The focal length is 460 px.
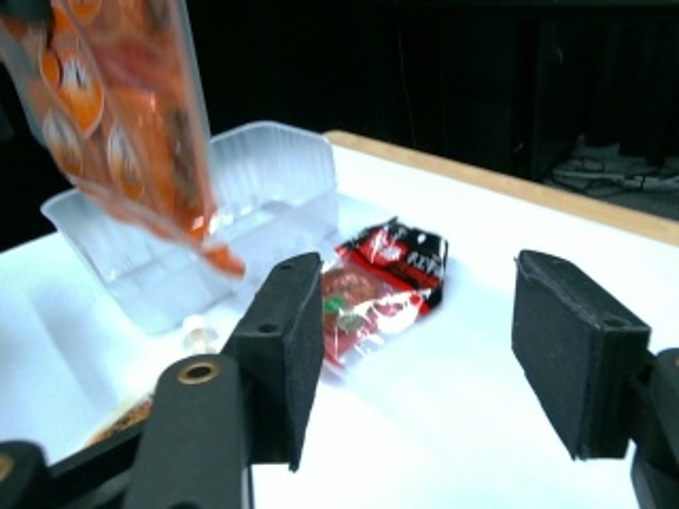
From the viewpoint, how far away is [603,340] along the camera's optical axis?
66 millimetres

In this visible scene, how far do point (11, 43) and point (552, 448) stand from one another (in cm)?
36.8

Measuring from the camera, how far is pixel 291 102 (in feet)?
5.128

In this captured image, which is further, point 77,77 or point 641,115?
point 641,115

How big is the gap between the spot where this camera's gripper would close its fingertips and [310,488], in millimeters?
195

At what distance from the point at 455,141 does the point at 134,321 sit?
164.3 centimetres

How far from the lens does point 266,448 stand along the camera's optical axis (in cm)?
7.6

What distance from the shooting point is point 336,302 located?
1.153ft

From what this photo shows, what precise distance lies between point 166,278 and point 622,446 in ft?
1.135

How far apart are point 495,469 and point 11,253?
22.07 inches

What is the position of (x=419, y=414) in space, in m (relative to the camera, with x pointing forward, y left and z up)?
(0.282, -0.050, -0.099)

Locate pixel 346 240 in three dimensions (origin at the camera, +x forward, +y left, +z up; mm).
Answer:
(465, -8, 14)

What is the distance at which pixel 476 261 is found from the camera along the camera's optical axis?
0.400 meters

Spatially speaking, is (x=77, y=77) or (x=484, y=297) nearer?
(x=77, y=77)

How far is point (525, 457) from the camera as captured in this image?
0.807 ft

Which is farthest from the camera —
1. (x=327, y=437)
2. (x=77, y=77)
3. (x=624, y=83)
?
(x=624, y=83)

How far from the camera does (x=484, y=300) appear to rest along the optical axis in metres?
0.357

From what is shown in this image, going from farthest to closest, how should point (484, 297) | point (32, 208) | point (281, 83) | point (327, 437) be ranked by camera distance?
point (281, 83) > point (32, 208) > point (484, 297) > point (327, 437)

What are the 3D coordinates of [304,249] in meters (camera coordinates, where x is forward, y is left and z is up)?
(0.457, 0.033, 0.005)

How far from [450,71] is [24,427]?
1675 millimetres

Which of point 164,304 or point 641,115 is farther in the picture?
point 641,115

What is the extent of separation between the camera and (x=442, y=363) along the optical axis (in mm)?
312

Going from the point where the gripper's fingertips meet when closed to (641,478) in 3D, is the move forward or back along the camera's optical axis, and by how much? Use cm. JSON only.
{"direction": "back", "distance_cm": 4.8}

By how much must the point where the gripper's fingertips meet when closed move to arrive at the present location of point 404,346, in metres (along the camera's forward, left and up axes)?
(0.220, -0.028, -0.060)

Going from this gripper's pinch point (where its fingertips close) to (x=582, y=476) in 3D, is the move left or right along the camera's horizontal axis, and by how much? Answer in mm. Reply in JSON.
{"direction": "right", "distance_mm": 109}

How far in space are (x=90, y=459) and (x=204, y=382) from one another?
1.7 cm

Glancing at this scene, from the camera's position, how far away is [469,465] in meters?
0.249
